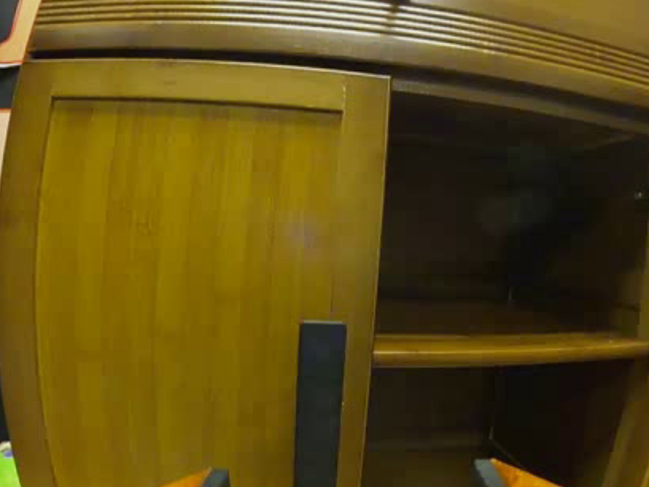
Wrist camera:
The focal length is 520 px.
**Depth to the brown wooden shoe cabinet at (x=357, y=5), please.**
Around 0.342 m.

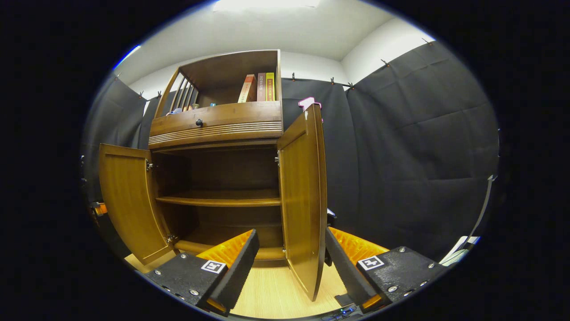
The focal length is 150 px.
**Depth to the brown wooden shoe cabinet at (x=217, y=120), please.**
Around 0.440 m.

